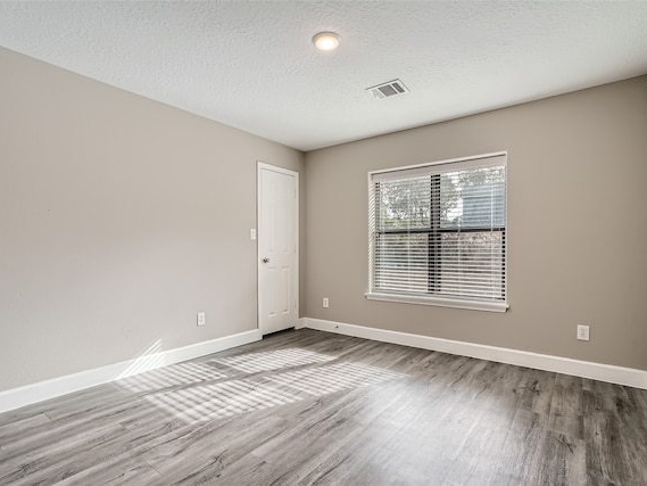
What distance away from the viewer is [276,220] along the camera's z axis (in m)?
4.67

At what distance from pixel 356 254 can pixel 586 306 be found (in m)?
2.41

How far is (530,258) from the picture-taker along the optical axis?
3.36m

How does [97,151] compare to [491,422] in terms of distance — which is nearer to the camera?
[491,422]

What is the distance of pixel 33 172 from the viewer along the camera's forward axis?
8.61 ft

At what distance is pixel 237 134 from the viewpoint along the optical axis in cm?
413

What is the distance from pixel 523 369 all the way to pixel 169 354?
3321mm

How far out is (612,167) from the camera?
117 inches

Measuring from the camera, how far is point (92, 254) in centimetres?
293

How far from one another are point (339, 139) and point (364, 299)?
2.05m

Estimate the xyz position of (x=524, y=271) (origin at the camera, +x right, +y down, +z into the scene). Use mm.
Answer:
(1896, 268, 3387)

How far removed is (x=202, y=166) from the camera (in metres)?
3.78

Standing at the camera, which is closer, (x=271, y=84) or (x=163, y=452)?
(x=163, y=452)

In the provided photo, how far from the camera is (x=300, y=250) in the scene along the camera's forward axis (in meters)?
5.04

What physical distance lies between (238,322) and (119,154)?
2.14 metres

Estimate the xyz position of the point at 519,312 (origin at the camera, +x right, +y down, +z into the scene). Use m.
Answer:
(1.86, 0.66, 3.41)

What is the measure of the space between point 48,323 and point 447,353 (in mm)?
3593

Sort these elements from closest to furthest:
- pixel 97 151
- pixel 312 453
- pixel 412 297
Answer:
pixel 312 453, pixel 97 151, pixel 412 297

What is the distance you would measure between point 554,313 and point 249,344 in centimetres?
315

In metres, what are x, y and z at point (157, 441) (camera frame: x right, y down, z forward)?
(-0.98, 1.17, 2.11)

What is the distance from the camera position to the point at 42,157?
2.67 meters

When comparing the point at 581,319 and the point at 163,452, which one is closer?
the point at 163,452

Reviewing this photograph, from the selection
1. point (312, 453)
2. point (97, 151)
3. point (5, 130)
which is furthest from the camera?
point (97, 151)
